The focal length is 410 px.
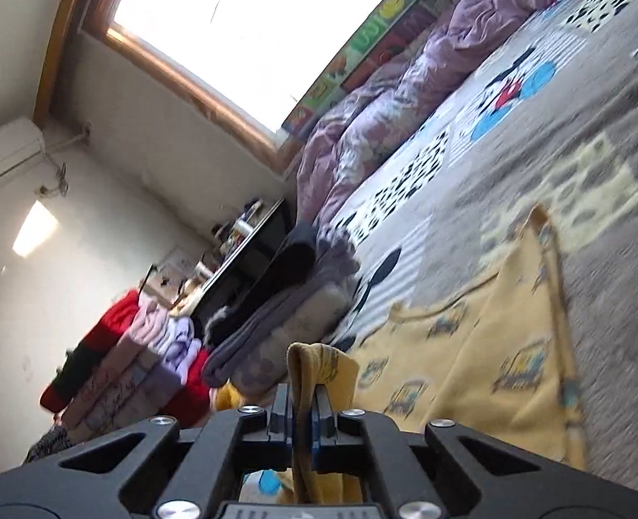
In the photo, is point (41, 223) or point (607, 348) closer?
point (607, 348)

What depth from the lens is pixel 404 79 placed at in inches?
53.74

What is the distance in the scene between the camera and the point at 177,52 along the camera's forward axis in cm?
193.9

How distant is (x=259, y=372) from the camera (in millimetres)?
548

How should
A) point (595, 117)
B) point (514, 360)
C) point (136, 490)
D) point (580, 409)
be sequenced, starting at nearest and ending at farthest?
point (136, 490) → point (580, 409) → point (514, 360) → point (595, 117)

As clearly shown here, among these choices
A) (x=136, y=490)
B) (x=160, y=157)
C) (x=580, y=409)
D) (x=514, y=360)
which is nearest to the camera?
(x=136, y=490)

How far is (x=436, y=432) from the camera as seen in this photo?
8.1cm

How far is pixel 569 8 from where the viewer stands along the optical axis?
632 mm

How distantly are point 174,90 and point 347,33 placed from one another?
0.980 metres

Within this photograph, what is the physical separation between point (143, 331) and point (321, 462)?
0.512m

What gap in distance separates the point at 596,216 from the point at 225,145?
2106mm

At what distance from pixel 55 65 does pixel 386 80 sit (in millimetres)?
2020

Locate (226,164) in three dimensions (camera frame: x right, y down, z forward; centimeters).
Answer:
(-50.2, -52.8, 218.5)

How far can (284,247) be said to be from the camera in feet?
1.782

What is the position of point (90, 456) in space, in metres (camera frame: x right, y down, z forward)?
(-0.046, 0.039, 0.067)

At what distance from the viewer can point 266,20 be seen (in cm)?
170.2

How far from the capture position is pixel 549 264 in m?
0.224

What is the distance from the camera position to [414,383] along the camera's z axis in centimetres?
25.8

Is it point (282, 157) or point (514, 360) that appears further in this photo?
point (282, 157)

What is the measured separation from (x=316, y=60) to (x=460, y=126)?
48.05 inches

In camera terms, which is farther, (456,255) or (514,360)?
(456,255)

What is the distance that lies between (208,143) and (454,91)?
140.5cm

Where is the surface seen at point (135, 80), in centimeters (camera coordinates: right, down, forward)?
(-102.9, -105.2, 204.1)
